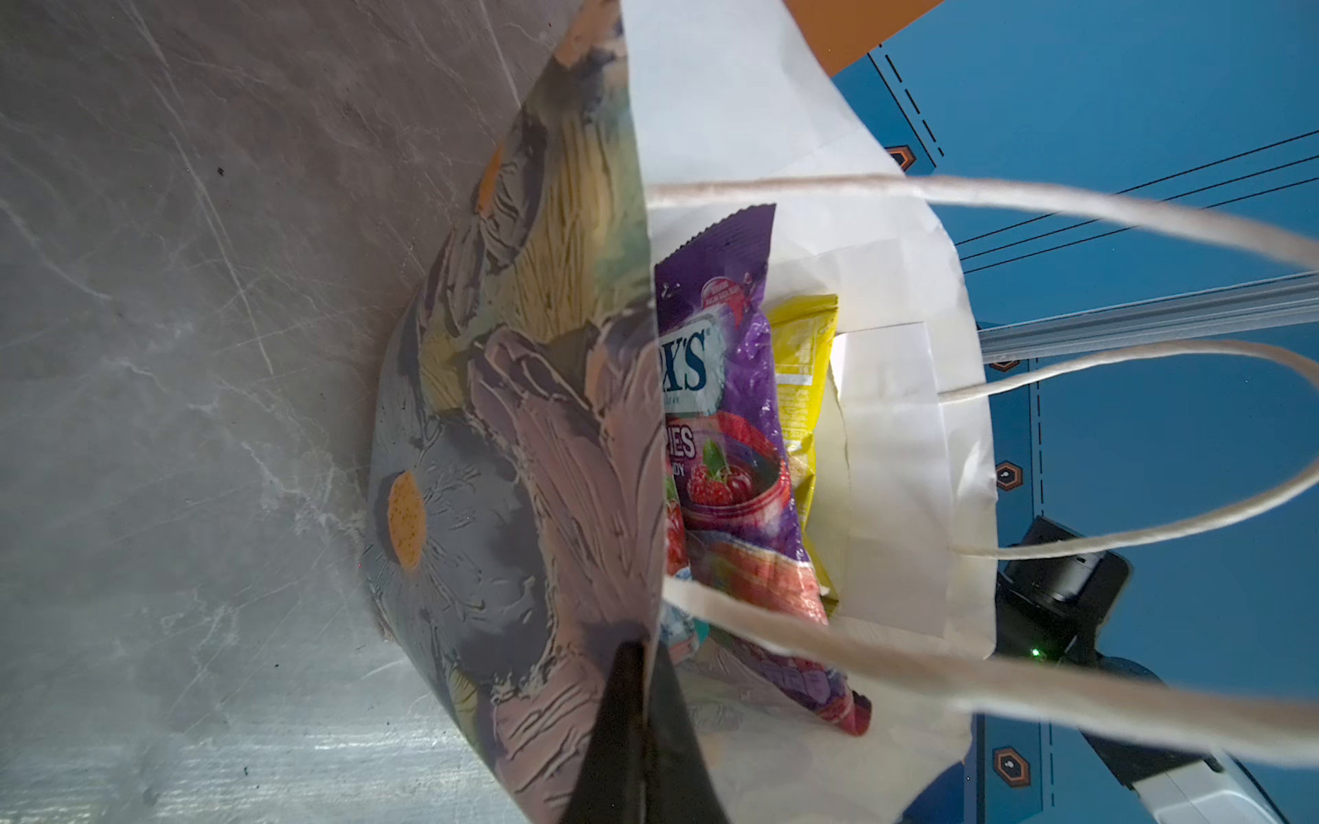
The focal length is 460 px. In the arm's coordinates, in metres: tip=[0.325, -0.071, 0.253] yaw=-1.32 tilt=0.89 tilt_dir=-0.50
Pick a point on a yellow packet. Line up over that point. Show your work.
Yellow packet: pixel (804, 318)
Spot straight below the gripper: (389, 542)
Error right in the image ≈ 0.143 m
Error up in the image ≈ 0.109 m
Image right, in the arm's axes = (cos(yaw), sin(yaw)) = (cos(-1.32), sin(-1.32)) = (0.248, -0.969)
Image up, in the arm's axes = (-sin(yaw), cos(yaw)) = (0.969, 0.248)
Move = error right × image right + error up × image up = 0.143 × (0.248, -0.969) + 0.109 × (0.969, 0.248) = (0.141, -0.112) m
Goal = tip + move = (0.325, -0.071) + (0.141, -0.112) = (0.466, -0.183) m
Distance to move = √(0.141² + (-0.112)²) = 0.180 m
Lined up to begin with (within 0.02 m)? 0.180 ≥ 0.02, so no
